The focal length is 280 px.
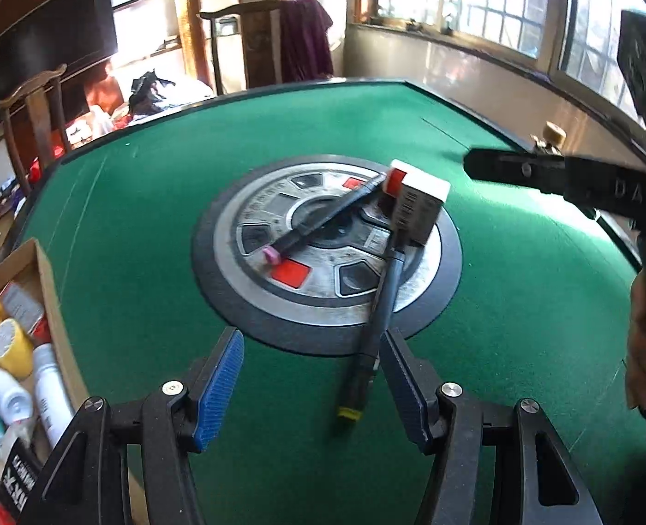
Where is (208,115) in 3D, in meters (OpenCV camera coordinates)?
(-0.200, -0.262, 0.427)

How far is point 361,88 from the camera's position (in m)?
0.53

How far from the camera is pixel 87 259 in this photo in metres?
0.21

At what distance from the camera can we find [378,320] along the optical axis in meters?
0.17

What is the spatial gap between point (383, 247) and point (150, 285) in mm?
188

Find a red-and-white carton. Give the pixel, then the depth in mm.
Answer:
[417,201], 199 mm

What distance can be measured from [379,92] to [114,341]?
606mm

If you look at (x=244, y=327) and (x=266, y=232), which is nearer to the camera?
(x=244, y=327)

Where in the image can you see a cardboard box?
(44, 284)

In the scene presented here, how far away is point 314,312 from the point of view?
185 mm

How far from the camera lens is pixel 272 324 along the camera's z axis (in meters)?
0.18

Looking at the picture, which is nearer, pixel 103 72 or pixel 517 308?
pixel 517 308

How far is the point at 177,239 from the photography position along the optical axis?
227 mm

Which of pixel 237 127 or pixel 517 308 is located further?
pixel 237 127

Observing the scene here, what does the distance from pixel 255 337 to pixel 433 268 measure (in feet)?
0.47

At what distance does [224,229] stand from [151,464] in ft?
0.69

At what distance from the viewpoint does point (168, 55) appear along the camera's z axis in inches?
53.48

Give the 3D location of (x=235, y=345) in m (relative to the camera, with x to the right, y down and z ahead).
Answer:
(-0.034, 0.032, 0.103)

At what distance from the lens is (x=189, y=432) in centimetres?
5.9
